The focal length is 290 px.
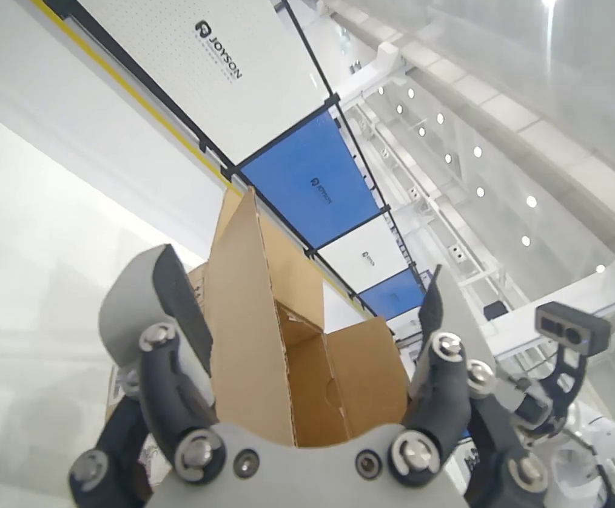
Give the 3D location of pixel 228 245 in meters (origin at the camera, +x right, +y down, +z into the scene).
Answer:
(-0.083, -0.009, 0.305)

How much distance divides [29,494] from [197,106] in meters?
2.458

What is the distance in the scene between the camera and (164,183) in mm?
1793

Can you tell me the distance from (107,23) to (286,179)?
1.705 m

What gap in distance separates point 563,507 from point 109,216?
73.4cm

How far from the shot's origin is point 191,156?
227.4 centimetres

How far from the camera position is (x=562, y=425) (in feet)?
0.988

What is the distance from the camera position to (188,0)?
1.726m

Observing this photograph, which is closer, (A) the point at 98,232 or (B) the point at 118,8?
(A) the point at 98,232

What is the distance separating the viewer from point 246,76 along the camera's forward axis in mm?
2119

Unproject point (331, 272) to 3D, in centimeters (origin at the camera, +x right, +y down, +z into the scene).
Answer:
(35.2, 27.4, 419.8)

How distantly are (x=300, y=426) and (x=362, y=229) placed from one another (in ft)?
10.707

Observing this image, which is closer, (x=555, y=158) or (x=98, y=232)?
(x=98, y=232)

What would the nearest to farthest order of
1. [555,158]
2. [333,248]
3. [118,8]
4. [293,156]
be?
1. [118,8]
2. [293,156]
3. [333,248]
4. [555,158]

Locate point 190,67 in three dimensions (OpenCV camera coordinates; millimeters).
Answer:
(-819, -1307, 2000)

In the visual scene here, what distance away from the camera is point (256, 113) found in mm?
2335

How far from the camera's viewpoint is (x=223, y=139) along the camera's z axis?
2431mm

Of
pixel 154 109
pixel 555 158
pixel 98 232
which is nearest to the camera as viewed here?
pixel 98 232

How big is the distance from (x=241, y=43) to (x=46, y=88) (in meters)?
1.221

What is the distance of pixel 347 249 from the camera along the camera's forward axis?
384.6 cm

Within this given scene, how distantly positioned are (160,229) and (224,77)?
4.207ft

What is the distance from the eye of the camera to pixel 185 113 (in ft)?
7.279

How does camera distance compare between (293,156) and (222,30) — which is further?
(293,156)
